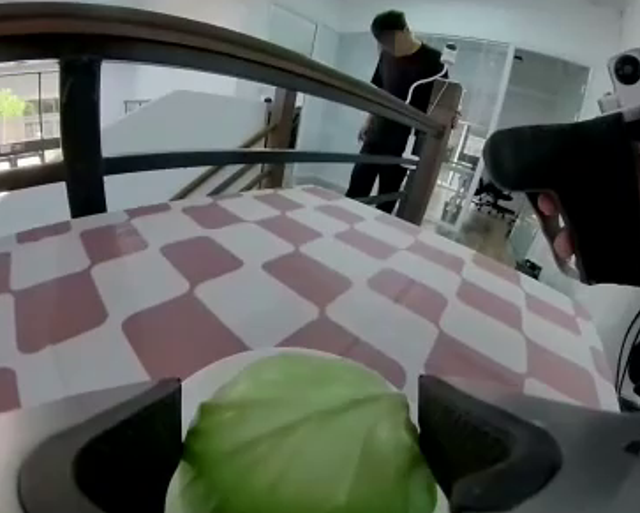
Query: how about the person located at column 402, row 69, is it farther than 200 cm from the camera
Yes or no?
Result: no
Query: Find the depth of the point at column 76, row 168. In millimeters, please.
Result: Estimated at 291 mm.
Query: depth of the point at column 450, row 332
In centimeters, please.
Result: The point at column 450, row 332 sits about 22.2 cm away.
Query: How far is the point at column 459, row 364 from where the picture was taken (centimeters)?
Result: It's roughly 18.9 cm from the lens.
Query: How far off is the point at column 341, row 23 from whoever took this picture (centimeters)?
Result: It's 300.8 cm away.
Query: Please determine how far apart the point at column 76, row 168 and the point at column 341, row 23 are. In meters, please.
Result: About 4.191 m apart.
